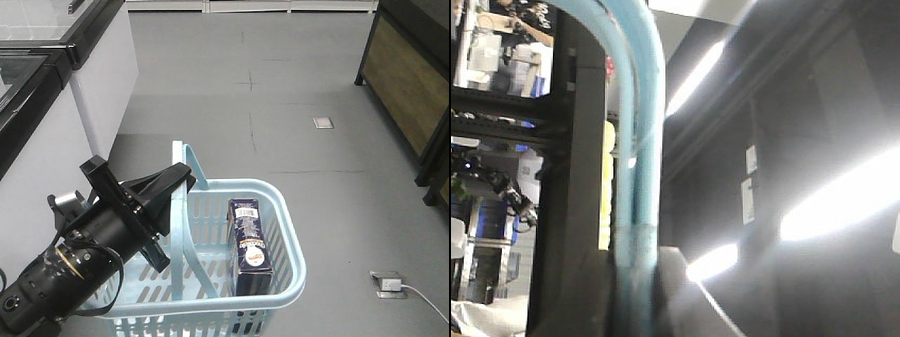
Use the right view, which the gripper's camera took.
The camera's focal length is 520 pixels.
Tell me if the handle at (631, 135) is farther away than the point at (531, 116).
No
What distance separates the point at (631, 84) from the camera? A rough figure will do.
0.12 m
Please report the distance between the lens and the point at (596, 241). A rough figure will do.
1.50 m
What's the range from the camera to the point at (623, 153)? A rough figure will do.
0.11 m
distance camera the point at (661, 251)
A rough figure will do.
0.12 m
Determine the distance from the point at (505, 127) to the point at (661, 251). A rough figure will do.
1.90 m
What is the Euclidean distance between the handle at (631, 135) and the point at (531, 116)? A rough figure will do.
1.97 m
